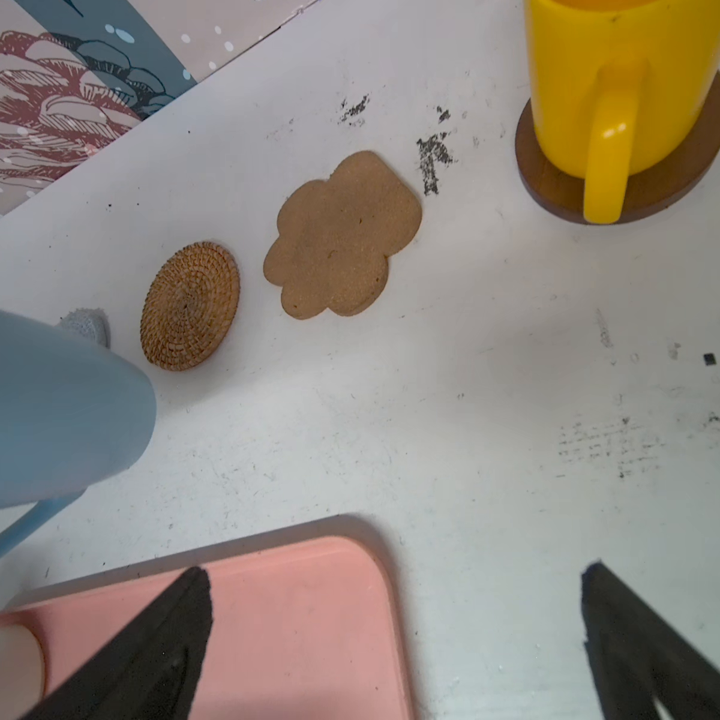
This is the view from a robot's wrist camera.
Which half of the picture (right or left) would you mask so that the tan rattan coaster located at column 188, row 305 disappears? left
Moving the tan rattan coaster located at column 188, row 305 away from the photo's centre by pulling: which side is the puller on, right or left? left
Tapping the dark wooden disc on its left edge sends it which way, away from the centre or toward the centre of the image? away from the centre
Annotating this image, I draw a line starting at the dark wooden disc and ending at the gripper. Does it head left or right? left
